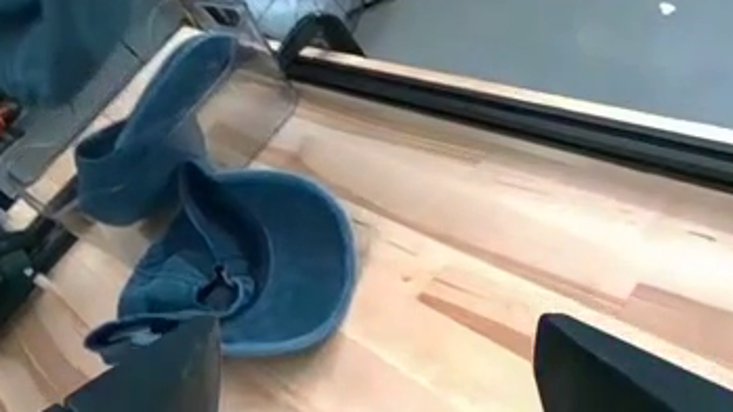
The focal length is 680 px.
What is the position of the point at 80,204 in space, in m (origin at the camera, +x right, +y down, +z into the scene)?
(-0.234, -0.001, 0.543)

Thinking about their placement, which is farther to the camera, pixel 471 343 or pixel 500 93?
pixel 500 93

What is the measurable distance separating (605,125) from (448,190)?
0.377 feet

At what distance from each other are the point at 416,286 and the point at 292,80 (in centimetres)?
31.4

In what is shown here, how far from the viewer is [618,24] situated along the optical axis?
185.3 centimetres

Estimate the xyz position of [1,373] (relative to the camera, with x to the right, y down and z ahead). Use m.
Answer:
(-0.349, 0.159, 0.623)

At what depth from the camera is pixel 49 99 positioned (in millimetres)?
458

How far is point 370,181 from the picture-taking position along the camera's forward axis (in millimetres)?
546

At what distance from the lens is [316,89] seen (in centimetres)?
66.6

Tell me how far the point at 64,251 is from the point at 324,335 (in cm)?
38.8

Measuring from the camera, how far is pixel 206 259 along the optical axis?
53.9 cm

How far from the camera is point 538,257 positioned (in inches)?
16.86

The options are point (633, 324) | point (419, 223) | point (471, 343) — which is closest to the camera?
point (633, 324)

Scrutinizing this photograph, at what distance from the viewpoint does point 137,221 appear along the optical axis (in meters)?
0.59

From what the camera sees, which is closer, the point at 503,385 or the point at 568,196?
the point at 503,385

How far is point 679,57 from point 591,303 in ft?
4.83

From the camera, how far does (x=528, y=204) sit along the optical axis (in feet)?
1.50

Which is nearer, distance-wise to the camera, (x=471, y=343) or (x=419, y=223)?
(x=471, y=343)

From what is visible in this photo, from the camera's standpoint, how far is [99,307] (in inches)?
24.16

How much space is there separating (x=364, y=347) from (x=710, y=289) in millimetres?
205

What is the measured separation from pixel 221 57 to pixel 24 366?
0.34 metres

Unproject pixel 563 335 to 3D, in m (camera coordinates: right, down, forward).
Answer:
(0.028, 0.018, 0.098)

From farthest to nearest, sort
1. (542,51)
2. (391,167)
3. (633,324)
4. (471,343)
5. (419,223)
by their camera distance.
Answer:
1. (542,51)
2. (391,167)
3. (419,223)
4. (471,343)
5. (633,324)
